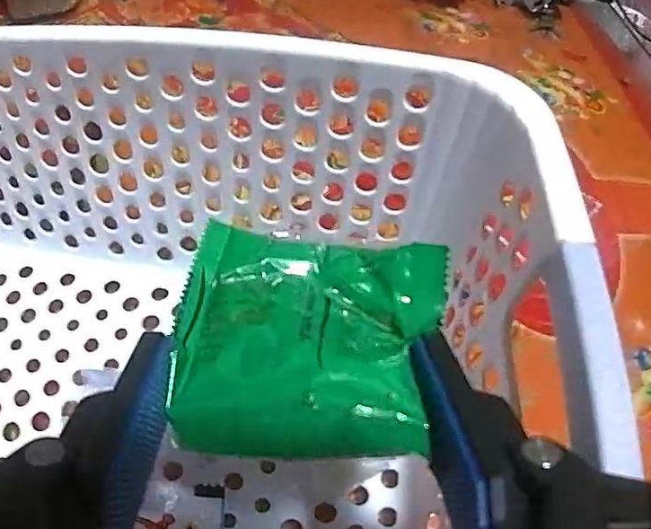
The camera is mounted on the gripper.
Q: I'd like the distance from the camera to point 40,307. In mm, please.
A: I'd say 222 millimetres.
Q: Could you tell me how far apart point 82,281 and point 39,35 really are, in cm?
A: Roughly 11.5 centimetres.
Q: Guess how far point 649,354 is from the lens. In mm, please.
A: Maybe 247 millimetres.
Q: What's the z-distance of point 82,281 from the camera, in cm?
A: About 23.3 centimetres from the camera.
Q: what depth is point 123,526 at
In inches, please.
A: 2.9 inches or so.
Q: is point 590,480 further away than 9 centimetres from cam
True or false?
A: False
